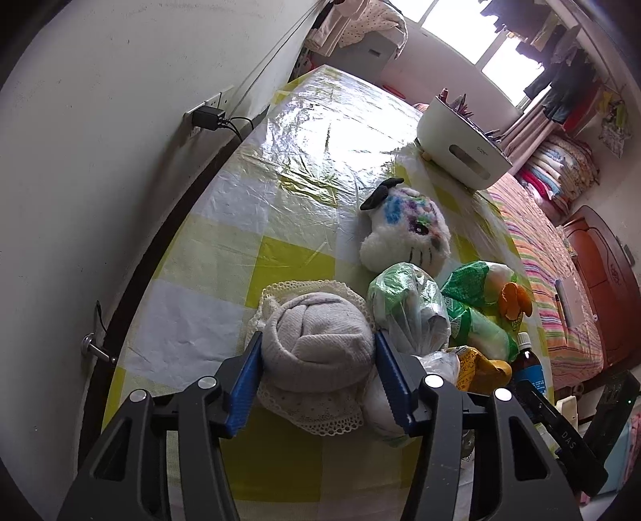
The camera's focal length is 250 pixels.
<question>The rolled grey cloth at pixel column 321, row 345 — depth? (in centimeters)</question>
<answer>~9.4 centimeters</answer>
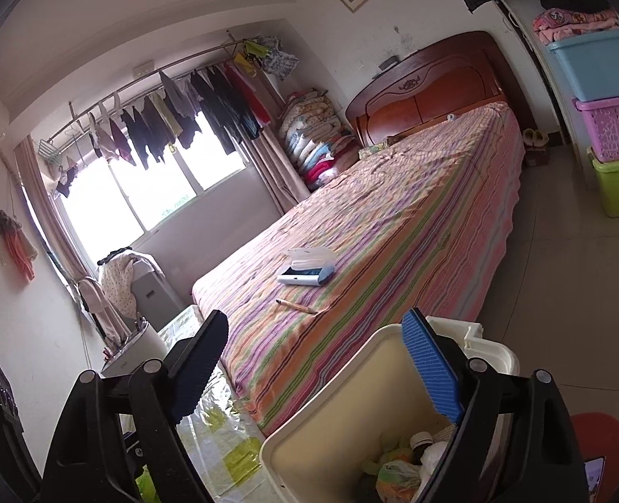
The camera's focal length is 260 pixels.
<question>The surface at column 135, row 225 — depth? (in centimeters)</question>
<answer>~232.4 centimeters</answer>
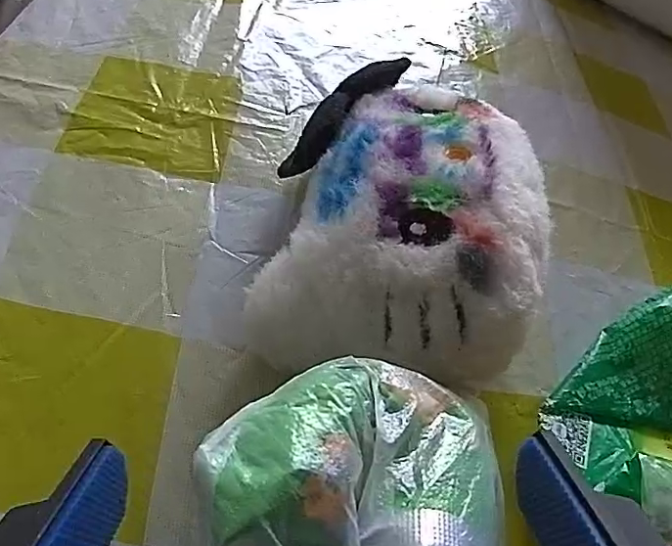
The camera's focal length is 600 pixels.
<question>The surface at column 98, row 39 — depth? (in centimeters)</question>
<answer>~21.5 centimeters</answer>
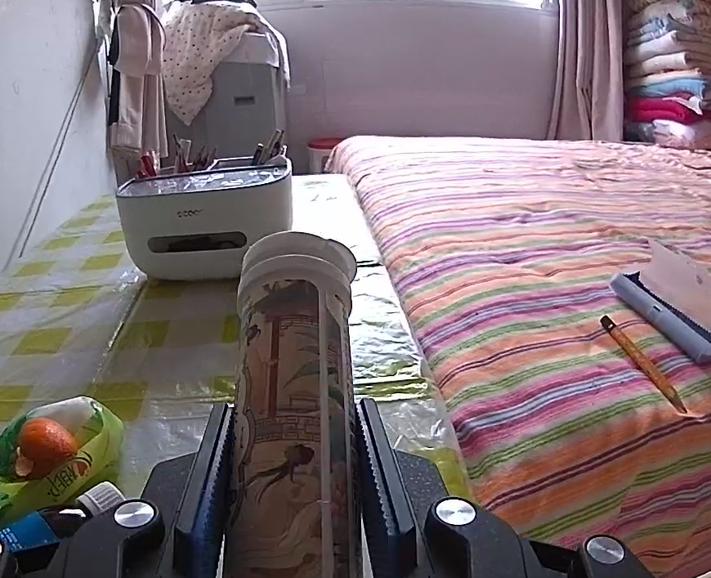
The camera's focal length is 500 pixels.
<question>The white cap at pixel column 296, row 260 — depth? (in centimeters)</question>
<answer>~13.0 centimeters</answer>
